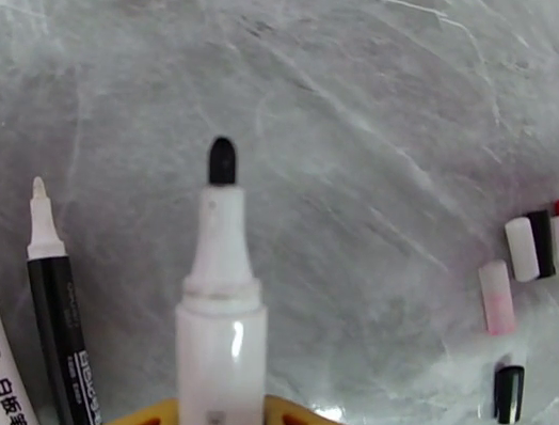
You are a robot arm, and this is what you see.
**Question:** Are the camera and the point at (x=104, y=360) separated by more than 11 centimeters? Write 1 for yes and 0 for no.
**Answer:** 1

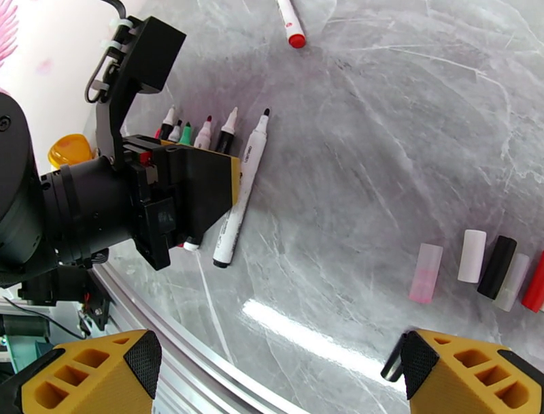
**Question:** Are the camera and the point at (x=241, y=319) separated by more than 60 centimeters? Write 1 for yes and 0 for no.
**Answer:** 0

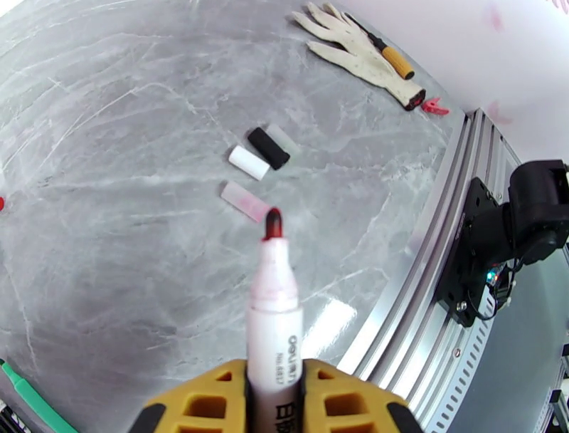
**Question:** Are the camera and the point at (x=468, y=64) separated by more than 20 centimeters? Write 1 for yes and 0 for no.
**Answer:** 1

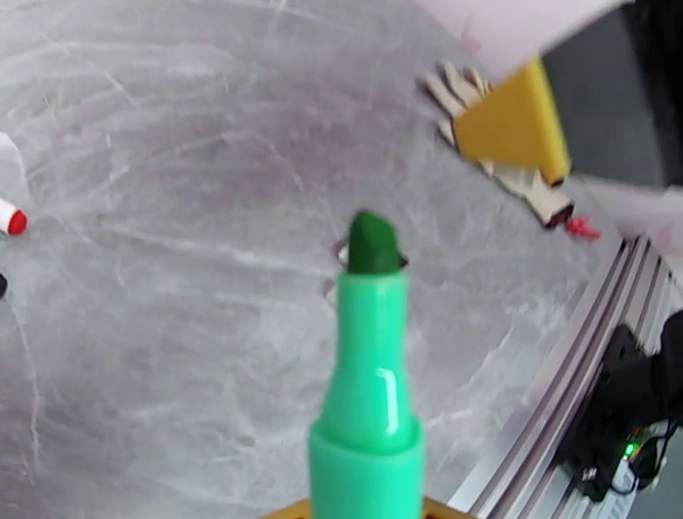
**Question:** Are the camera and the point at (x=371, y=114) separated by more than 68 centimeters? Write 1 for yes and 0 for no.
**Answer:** 0

